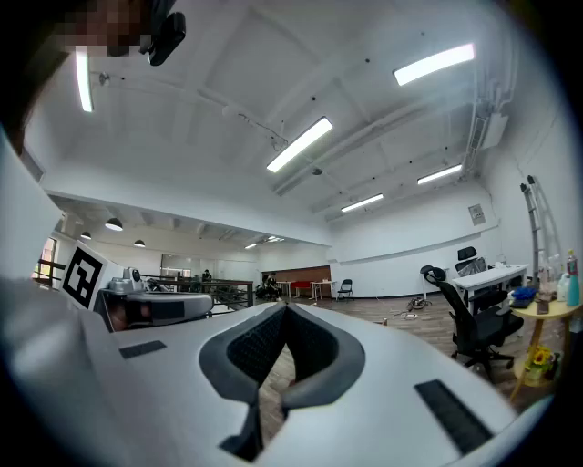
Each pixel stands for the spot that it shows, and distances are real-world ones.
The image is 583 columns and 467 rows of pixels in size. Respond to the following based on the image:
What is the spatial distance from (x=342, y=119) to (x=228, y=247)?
6958mm

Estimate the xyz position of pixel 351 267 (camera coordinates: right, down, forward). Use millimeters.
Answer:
(2410, 1187, 4934)

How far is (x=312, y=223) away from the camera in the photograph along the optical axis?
186.69 inches

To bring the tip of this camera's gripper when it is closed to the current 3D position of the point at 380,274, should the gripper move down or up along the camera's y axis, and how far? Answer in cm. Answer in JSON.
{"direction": "down", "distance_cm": 122.7}

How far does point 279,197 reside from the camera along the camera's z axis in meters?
3.881

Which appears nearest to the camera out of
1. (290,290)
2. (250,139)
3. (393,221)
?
(250,139)

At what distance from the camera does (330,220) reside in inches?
209.24

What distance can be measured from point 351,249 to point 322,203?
205.2 cm

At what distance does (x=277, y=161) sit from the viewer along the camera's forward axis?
2025 millimetres

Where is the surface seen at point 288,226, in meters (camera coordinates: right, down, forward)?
(0.005, -0.281, 3.865)

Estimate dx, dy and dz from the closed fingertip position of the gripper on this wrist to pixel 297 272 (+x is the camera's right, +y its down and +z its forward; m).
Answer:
(0.477, 1.748, 6.724)

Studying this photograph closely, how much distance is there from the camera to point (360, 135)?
2199 mm

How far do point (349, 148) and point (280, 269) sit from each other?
6.223m

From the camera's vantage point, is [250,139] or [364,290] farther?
[364,290]

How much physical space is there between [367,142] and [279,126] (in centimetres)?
170.6

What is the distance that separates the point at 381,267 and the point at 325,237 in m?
2.264

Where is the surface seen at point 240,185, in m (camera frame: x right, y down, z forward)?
(-1.120, -1.214, 3.072)

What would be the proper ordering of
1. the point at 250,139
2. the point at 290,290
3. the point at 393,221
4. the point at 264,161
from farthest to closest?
1. the point at 290,290
2. the point at 393,221
3. the point at 264,161
4. the point at 250,139

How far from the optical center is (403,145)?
7.143 ft

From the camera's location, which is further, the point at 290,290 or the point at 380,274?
the point at 290,290

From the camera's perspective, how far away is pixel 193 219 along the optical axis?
2.265m

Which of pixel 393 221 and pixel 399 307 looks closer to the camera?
pixel 399 307

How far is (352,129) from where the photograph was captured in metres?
2.144

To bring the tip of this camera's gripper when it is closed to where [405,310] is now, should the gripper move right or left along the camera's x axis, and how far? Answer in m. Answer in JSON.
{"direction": "right", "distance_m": 2.709}

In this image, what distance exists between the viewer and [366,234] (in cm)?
458.6

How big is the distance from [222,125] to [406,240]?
567.1 centimetres

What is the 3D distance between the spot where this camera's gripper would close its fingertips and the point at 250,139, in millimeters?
3145
